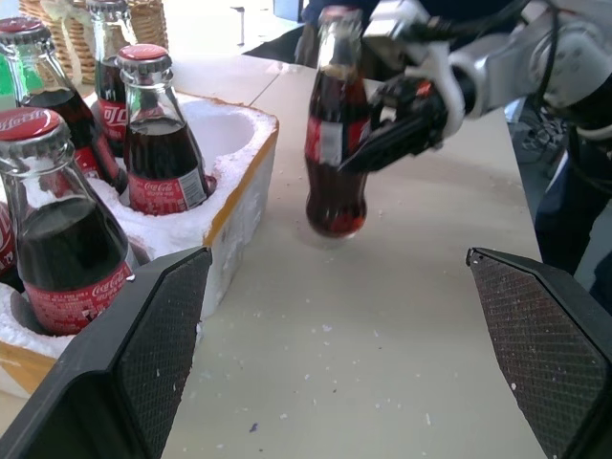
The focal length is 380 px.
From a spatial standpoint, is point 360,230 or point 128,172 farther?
point 360,230

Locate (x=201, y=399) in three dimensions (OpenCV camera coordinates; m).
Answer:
(-0.070, 0.112, 0.249)

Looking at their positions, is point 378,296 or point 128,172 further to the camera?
point 378,296

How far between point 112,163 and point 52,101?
52mm

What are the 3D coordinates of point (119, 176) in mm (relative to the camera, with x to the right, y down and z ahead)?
(-137, -40, 274)

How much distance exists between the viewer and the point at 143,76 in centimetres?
20.9

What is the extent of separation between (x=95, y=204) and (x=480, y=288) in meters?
0.166

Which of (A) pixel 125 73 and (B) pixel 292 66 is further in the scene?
(B) pixel 292 66

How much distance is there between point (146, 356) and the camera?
0.065 meters

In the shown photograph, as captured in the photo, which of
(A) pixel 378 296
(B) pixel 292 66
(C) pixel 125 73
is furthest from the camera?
(B) pixel 292 66

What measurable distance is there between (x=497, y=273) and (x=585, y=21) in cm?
29.5

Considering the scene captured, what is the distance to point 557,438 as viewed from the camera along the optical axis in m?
0.067

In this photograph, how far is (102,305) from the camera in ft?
0.614

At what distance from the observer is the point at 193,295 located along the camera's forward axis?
0.294 feet

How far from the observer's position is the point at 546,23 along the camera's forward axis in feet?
0.903

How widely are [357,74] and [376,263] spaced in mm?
168

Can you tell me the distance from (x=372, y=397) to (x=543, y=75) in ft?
0.897

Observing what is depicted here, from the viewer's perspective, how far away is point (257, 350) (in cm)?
27.8

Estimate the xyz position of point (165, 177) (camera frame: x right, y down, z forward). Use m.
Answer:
(-0.089, -0.034, 0.238)

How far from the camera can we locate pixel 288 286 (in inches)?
12.73

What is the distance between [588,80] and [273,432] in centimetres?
35.1

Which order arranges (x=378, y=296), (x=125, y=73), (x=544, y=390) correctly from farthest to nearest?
(x=378, y=296)
(x=125, y=73)
(x=544, y=390)

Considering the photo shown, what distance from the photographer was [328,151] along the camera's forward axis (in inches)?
11.45
